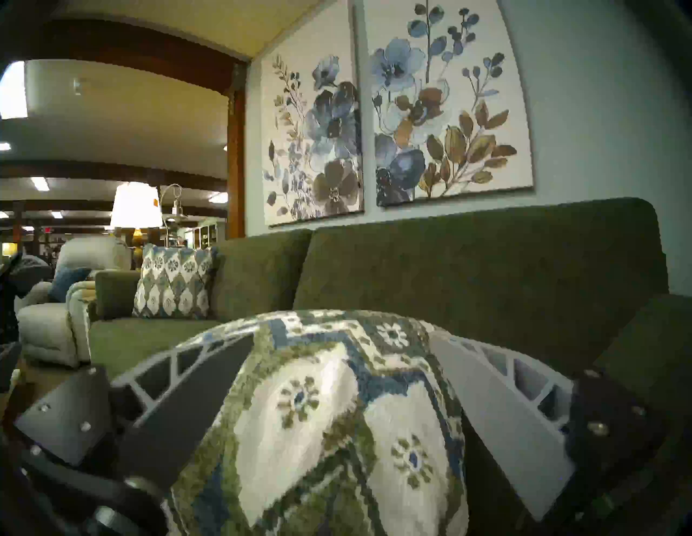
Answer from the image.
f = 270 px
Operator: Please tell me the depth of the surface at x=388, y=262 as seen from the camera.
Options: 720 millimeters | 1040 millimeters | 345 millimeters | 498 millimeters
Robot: 720 millimeters
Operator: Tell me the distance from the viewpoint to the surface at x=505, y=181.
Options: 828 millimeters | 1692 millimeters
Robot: 828 millimeters
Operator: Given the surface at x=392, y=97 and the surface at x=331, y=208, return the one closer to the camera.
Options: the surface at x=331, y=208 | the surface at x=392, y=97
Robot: the surface at x=392, y=97
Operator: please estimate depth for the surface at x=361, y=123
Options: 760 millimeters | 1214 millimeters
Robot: 1214 millimeters
